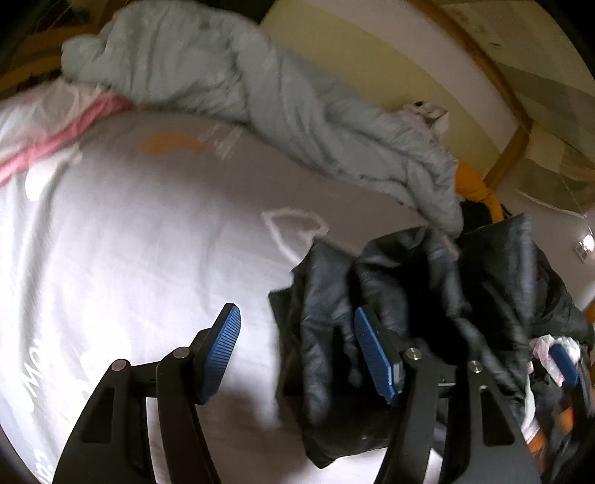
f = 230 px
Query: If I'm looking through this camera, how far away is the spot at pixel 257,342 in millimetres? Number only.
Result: 185
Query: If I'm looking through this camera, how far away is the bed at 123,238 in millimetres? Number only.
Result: 180
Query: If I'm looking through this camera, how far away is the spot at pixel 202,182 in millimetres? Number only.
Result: 309
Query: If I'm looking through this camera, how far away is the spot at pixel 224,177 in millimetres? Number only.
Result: 349
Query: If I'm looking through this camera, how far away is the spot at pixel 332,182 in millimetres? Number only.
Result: 541
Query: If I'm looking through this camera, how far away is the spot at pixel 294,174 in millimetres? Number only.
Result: 484
